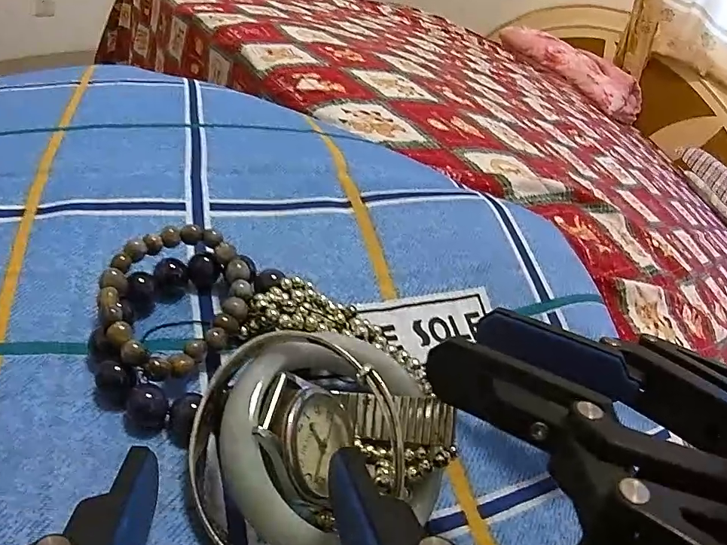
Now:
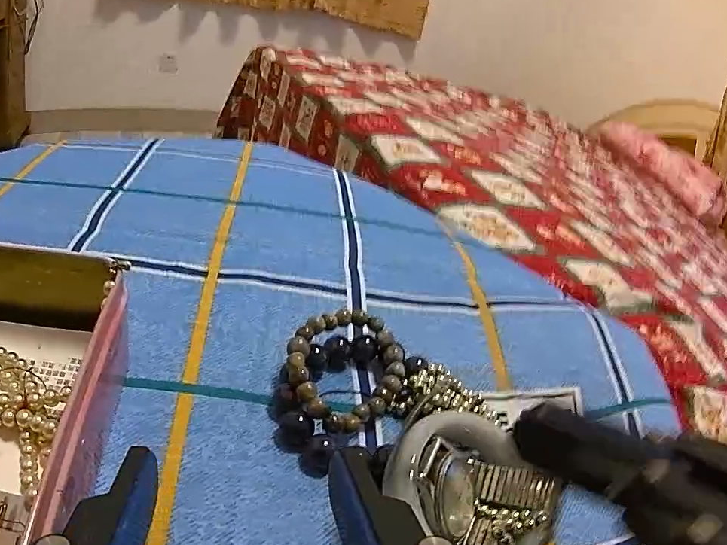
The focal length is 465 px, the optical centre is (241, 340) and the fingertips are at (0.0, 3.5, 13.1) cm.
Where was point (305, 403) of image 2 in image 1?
[122, 349]
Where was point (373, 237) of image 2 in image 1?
[223, 142]
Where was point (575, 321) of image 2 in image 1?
[474, 211]
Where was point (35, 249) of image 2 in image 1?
out of view
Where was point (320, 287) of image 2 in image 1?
[154, 204]
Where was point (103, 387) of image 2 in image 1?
out of view
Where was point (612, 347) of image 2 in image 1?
[522, 238]
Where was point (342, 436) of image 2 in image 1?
[174, 383]
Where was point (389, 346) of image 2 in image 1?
[231, 262]
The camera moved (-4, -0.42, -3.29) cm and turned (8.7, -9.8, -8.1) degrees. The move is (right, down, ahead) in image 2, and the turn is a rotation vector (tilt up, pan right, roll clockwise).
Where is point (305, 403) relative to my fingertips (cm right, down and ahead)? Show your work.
Match in image 1: (122, 349)
Lens distortion: small
With the camera's turn undone = (122, 349) rotated by (-8.7, 9.8, 8.1) degrees = (198, 408)
Shift in x = 198 - 305 = -107 px
Pixels from centre = 198 - 241 = -43 px
Depth = (focal length * move right - pixels from centre * move ahead) / shift = (465 * (-4) - (-43) * (-3.29)) / (-107) = (-1860 - 141.47) / (-107) = -2001.47 / (-107) = 18.7 cm
Right of the camera = (x - centre x) * depth / focal length = (305 - 241) * 18.7 / 465 = 2.6 cm
Down from the camera = (y - centre y) * depth / focal length = (403 - 340) * 18.7 / 465 = 2.5 cm
From the fingertips = (right, down, depth) - fingertips = (2.6, 2.5, 18.7) - (0.0, 3.5, 13.1) = (2.6, -1.0, 5.6) cm
If I closed now, would that point be between the fingertips? no
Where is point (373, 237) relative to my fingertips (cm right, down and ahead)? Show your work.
Match in image 1: (223, 142)
Lens distortion: too large to triangulate
Depth ~ 28.9 cm
Right of the camera ~ 8.6 cm
Down from the camera ~ -6.7 cm
From the fingertips = (right, down, depth) - fingertips = (8.6, -6.7, 28.9) - (0.0, 3.5, 13.1) = (8.6, -10.2, 15.8) cm
If I closed now, would that point be between the fingertips? no
